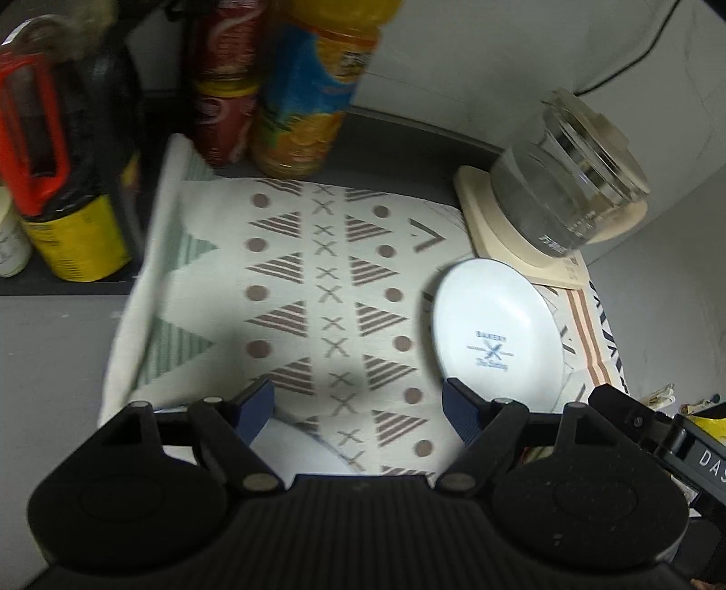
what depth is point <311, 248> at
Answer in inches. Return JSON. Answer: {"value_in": 11.4}
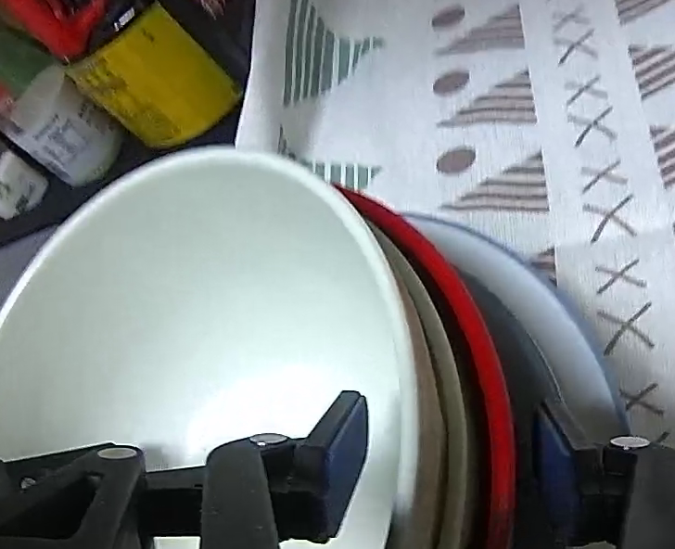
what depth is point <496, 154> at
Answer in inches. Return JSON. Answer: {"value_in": 10.9}
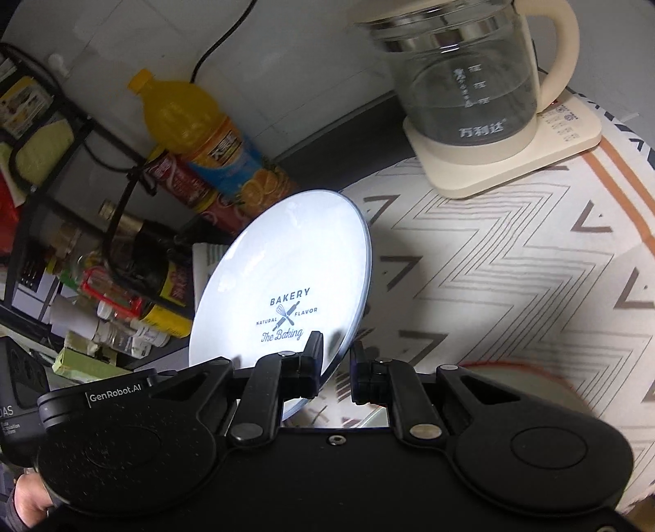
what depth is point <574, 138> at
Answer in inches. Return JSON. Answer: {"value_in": 8.4}
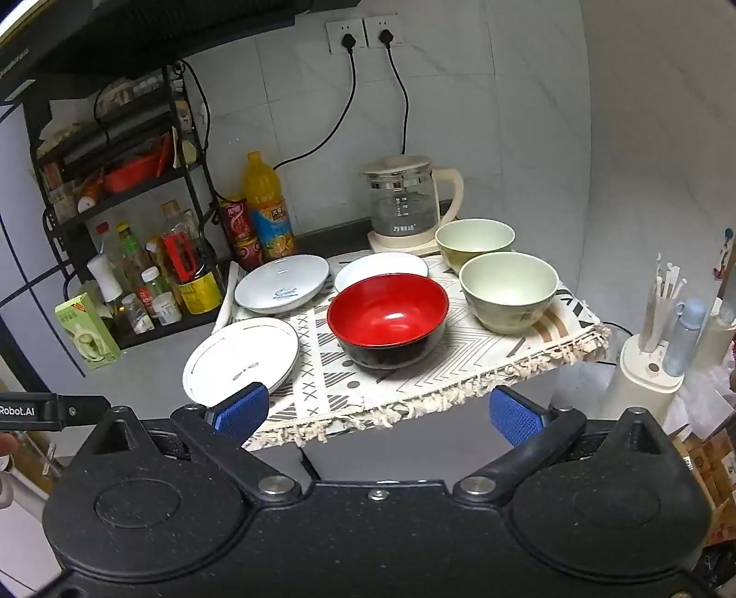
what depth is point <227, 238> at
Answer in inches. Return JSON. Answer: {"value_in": 29.4}
